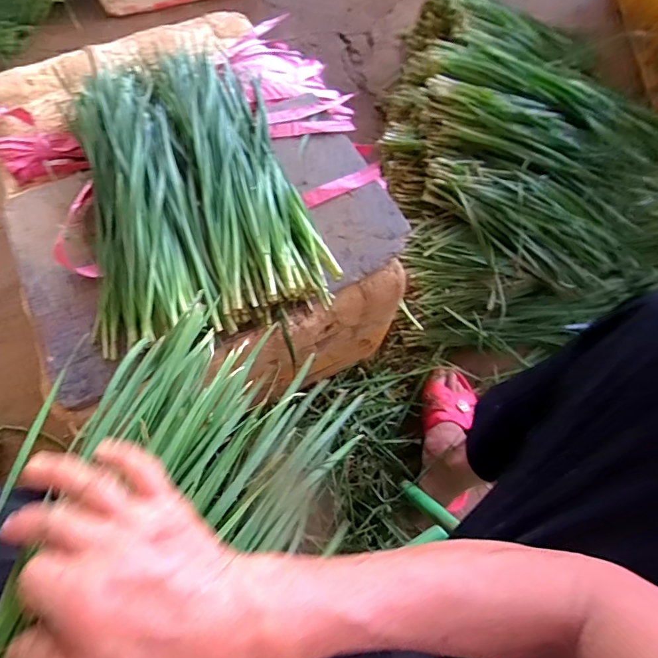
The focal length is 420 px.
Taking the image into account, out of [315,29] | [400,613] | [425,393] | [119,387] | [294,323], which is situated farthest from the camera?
[315,29]

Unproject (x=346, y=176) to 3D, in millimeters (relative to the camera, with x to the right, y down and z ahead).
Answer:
(21, -193, 529)

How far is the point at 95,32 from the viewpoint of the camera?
97.2cm

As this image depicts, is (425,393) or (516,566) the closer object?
(516,566)

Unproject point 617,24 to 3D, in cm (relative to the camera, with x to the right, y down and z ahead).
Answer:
(72.2, -76.9, 107.8)

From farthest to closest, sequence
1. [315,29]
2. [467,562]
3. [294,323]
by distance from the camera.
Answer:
[315,29] → [294,323] → [467,562]

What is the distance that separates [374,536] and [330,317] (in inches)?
13.90

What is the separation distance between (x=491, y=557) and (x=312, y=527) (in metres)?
0.410

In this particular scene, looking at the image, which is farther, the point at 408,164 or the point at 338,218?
the point at 408,164

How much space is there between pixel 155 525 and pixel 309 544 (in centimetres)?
44.8

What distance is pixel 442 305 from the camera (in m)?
0.721

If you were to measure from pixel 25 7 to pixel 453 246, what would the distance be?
45.68 inches

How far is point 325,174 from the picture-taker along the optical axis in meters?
0.528

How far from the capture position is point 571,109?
2.532ft

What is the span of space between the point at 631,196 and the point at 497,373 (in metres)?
0.383

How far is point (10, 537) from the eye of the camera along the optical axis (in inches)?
9.62

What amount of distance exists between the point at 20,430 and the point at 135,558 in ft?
2.073

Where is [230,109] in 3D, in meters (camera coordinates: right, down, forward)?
(-0.123, -0.271, 0.505)

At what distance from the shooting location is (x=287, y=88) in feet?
1.898

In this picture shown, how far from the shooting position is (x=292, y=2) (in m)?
1.056

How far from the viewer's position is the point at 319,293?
0.460 m

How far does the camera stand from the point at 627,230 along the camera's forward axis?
2.481ft

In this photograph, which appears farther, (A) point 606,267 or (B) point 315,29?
(B) point 315,29
